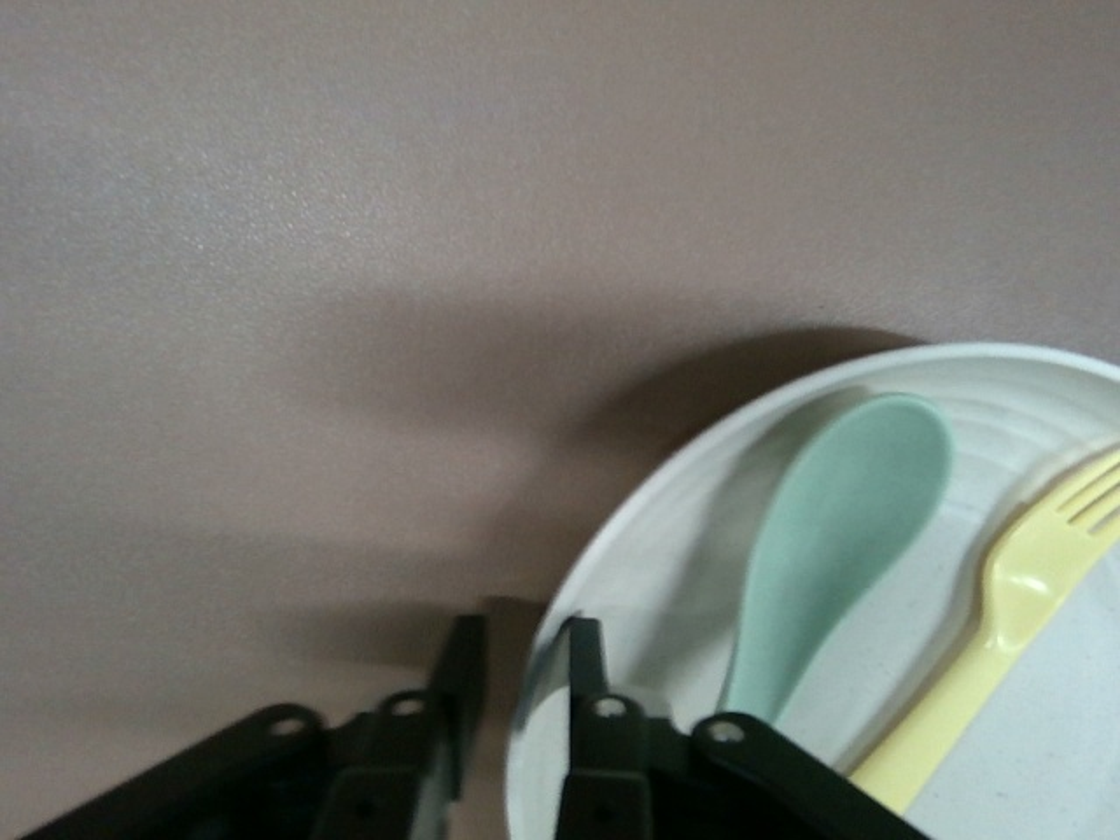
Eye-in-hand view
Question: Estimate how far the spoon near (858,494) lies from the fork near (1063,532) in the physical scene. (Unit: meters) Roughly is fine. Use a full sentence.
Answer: The Euclidean distance from the fork near (1063,532) to the spoon near (858,494) measures 0.06 m.

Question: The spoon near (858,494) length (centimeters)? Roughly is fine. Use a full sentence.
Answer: The estimate for the length of the spoon near (858,494) is 7 cm.

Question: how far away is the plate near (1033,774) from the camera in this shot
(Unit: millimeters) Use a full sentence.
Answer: The distance between the lens and the plate near (1033,774) is 193 mm.

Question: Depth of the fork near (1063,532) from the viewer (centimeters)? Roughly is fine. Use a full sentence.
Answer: The fork near (1063,532) lies at roughly 17 cm from the camera.

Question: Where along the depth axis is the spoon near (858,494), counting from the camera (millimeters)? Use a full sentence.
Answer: Seen from the camera, the spoon near (858,494) lies at a depth of 154 mm.

